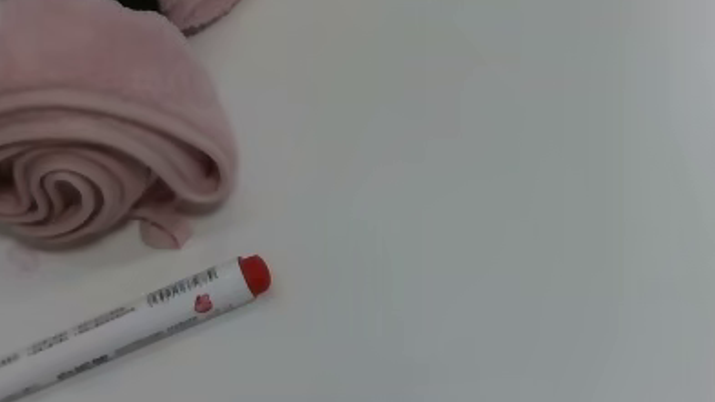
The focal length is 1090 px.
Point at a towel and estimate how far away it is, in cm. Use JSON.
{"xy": [86, 102], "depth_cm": 37.9}
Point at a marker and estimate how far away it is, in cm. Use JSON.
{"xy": [104, 328], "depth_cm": 39.2}
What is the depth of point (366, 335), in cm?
39.4
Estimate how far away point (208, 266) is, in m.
0.421
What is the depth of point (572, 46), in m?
0.473
